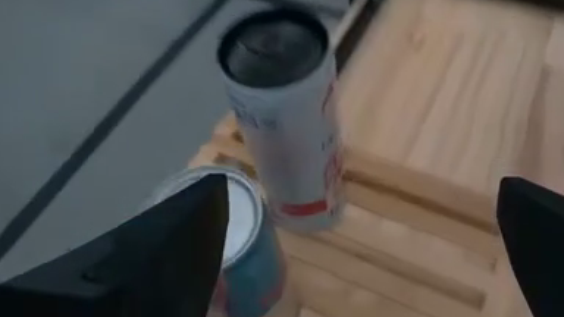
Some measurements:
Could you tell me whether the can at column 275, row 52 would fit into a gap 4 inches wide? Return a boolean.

True

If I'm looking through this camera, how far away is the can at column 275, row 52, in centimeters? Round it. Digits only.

22

